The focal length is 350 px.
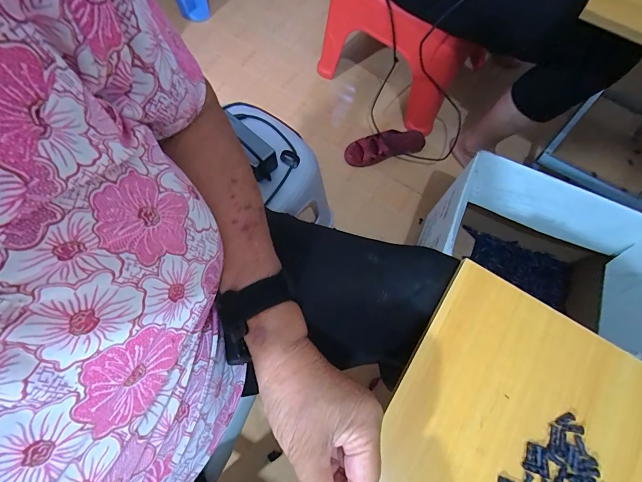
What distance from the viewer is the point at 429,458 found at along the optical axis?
30.3cm

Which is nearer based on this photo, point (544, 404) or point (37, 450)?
point (37, 450)

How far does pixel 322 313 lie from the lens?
0.382 metres

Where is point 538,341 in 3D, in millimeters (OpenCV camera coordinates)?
(214, 99, 343)

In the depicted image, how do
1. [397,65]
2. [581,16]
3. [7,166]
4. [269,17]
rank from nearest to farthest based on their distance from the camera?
1. [7,166]
2. [581,16]
3. [397,65]
4. [269,17]

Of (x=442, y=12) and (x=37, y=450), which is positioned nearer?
(x=37, y=450)

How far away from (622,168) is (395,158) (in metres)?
0.714

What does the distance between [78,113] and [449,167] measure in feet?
3.243

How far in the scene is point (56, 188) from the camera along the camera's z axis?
14.8 cm

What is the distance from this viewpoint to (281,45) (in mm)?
1230

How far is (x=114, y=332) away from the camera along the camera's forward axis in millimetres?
174

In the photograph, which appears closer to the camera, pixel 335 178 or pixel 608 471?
pixel 608 471

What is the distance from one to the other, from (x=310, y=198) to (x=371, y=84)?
0.590 m

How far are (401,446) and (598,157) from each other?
1.212 m

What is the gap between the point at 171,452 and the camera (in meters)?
0.243

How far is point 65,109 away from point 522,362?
398 millimetres

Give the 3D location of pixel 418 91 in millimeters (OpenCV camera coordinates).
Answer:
(268, -411, 955)

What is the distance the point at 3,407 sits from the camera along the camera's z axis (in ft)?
0.500

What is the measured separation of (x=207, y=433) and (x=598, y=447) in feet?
1.121

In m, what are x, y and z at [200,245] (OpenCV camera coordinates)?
(-0.074, 0.003, 0.216)

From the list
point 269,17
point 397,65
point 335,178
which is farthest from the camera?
point 269,17

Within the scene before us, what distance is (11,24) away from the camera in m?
0.131

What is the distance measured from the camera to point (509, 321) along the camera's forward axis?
13.67 inches
